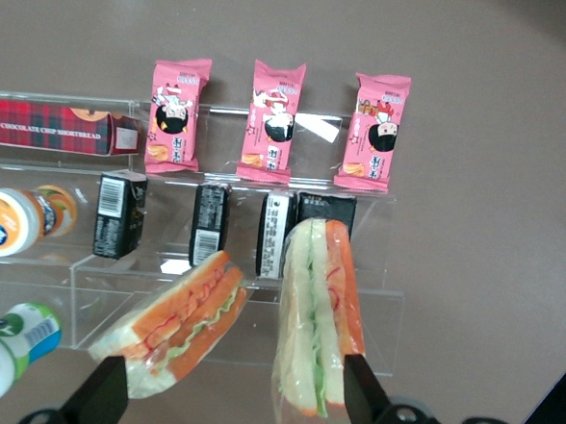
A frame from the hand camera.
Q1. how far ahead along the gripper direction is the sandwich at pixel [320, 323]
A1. about 9.2 centimeters

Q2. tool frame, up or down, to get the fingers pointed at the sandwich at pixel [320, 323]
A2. down

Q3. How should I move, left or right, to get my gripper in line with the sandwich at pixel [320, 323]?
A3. right

